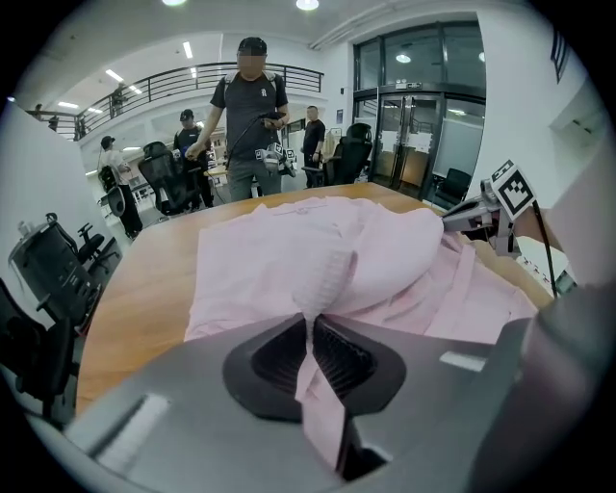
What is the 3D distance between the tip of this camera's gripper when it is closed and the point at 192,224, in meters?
0.409

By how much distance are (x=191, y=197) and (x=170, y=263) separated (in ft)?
5.753

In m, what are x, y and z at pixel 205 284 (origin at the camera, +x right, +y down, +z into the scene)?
(-0.144, 0.059, 0.181)

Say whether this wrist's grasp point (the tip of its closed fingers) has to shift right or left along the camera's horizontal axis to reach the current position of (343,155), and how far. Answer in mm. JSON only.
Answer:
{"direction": "right", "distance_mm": 310}

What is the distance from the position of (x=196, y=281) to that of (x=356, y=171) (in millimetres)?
1512

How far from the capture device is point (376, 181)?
3.817m

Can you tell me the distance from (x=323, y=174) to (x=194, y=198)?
160.2cm

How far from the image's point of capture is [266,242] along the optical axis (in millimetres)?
250

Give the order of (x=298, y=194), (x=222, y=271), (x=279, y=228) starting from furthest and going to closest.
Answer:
(x=298, y=194)
(x=279, y=228)
(x=222, y=271)

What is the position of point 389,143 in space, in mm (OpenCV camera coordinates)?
(2165, -2600, 3034)

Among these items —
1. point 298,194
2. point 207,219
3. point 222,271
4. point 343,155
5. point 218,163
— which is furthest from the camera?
point 218,163

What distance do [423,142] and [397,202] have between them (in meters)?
3.624

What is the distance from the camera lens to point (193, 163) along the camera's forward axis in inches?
55.50

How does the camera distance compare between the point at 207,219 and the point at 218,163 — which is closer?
the point at 207,219

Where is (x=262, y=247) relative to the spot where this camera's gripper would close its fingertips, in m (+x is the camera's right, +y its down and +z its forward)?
(-0.082, -0.046, 0.129)

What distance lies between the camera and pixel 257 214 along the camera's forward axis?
0.330m

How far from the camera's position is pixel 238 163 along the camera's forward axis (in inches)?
34.86

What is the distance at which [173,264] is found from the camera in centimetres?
21.9

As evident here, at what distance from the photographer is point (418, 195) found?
2.928 meters

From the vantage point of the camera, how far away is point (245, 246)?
0.242 m

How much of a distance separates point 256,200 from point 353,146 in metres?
1.089

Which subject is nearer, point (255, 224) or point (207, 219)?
point (255, 224)

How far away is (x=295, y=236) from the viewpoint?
9.82 inches

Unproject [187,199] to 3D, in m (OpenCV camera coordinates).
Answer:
(-1.382, -0.512, 1.376)

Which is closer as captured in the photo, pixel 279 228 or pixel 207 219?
pixel 279 228

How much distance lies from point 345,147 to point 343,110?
13.490 ft
